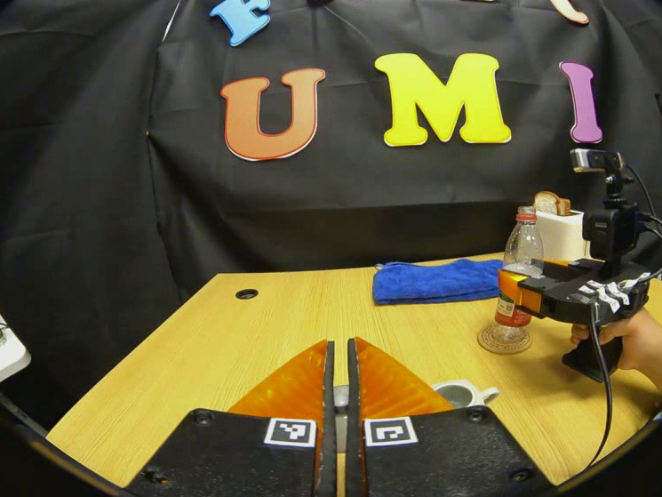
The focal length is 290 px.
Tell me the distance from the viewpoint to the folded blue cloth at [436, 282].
526 millimetres.
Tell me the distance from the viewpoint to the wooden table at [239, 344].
410 millimetres.
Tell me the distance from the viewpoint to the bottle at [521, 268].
295 millimetres.
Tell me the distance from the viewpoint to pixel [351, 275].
679 millimetres.
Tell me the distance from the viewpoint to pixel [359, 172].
650 millimetres.
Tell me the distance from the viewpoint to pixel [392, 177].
641 millimetres.
